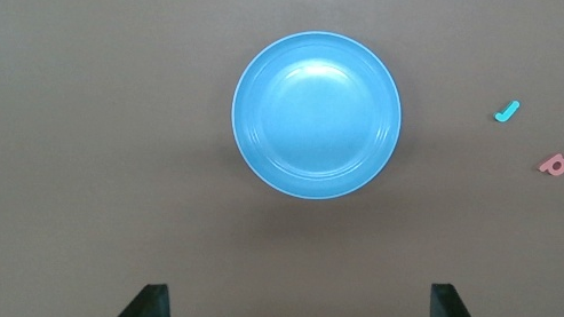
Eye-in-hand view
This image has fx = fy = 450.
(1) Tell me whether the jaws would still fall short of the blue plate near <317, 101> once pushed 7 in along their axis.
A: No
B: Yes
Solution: B
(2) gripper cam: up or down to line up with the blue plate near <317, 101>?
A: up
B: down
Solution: A
